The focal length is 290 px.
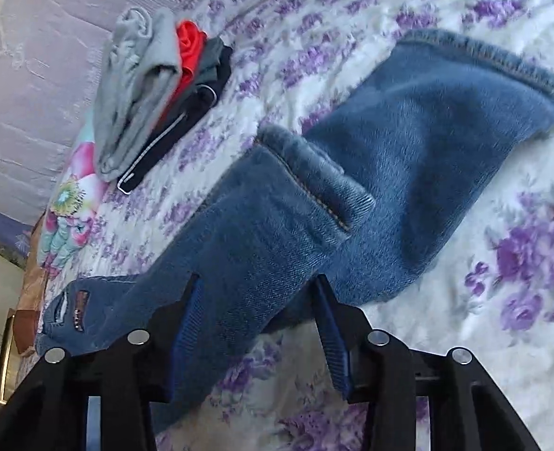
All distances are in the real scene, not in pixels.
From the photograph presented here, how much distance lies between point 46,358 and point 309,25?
35.9cm

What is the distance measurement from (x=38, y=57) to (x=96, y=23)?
0.228 m

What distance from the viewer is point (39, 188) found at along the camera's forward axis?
0.884 m

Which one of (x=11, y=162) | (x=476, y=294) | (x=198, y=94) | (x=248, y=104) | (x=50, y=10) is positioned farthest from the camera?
(x=11, y=162)

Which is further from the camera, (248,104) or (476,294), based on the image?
(248,104)

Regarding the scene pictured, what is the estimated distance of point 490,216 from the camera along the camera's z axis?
0.308ft

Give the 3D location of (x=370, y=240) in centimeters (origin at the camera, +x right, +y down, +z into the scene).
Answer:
(3.8, 0.6, 11.4)

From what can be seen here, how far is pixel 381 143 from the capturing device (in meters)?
0.113

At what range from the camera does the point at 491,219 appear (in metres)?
0.093

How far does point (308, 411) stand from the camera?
0.113 meters

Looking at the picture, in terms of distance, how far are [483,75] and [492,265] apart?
0.259 feet

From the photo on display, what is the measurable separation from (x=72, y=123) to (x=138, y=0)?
0.469 m

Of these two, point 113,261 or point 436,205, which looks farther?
point 113,261

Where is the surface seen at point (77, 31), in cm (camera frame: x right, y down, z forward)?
(-52.3, -50.8, 50.5)

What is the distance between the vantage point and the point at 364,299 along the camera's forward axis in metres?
0.119

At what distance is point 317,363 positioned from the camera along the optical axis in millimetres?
123

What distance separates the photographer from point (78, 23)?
488 mm
